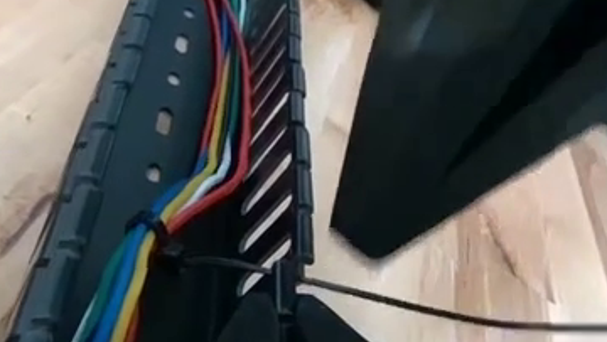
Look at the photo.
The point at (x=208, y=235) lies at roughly 14 centimetres from the camera.
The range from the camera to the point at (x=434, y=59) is 9 centimetres.
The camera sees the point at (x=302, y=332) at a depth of 8 centimetres.
